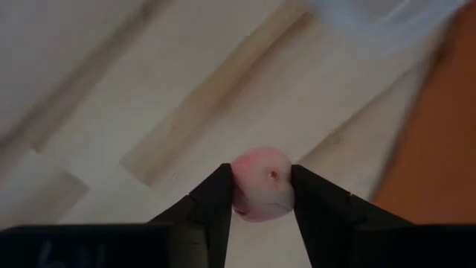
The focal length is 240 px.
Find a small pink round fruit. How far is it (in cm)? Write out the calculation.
Position in the image: (263, 194)
Edge pixels: (261, 147), (264, 220)
Size in pixels = sqrt((264 - 261)^2 + (220 - 147)^2) = 73 px
Real size: about 2.9 cm
Distance = focal length * real size / size in pixels = 240 * 2.9 / 73 = 9.5 cm
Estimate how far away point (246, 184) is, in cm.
9.2
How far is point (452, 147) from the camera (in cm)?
18.5
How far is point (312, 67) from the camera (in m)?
0.150
